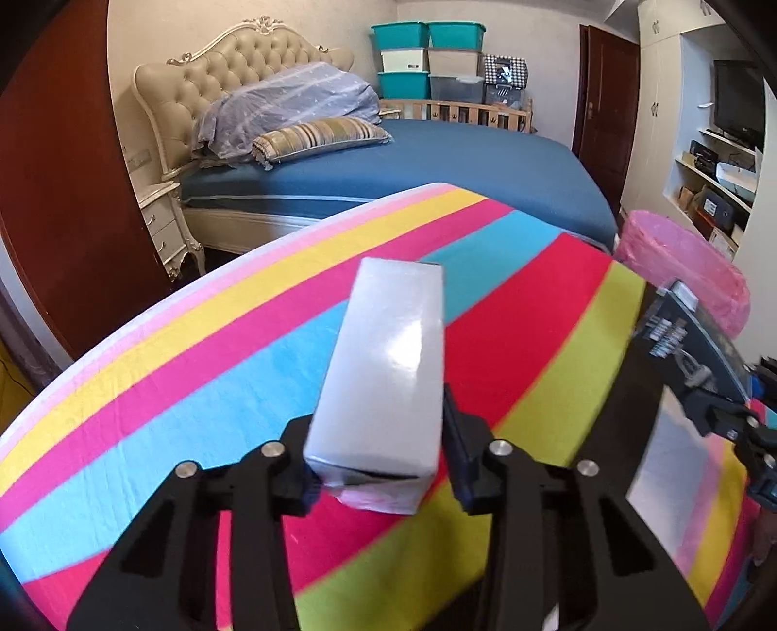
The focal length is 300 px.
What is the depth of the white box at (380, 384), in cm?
8.6
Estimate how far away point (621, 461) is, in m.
0.113
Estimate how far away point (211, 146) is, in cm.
107.7
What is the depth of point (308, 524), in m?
0.106
